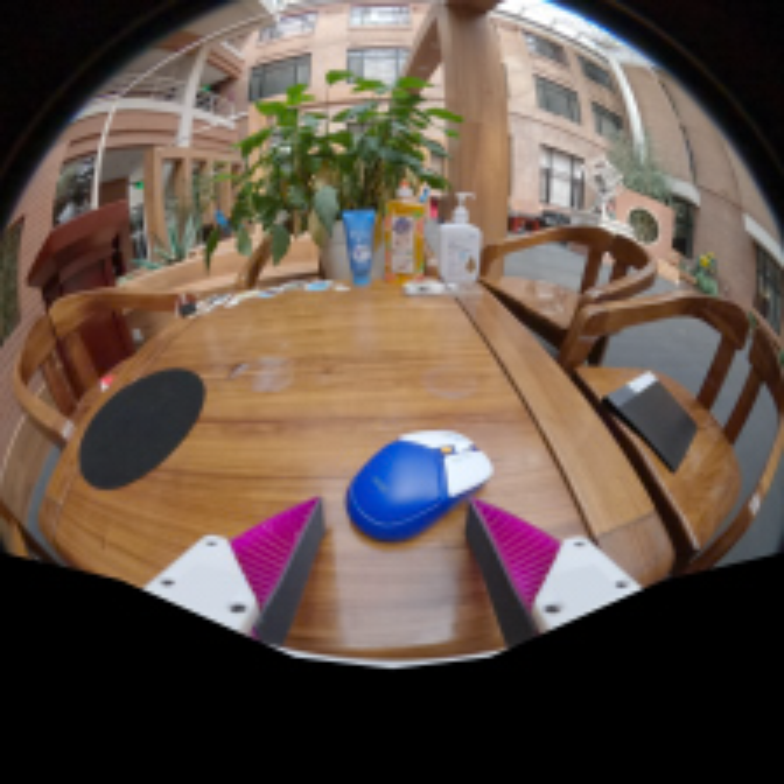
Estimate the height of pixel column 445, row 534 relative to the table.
0.0 in
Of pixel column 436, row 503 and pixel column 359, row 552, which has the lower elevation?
pixel column 359, row 552
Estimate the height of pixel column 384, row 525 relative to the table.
0.8 in
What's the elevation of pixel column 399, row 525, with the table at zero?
0.8 in
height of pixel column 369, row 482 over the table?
1.2 in
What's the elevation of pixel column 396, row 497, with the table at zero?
1.2 in
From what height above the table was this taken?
7.3 in
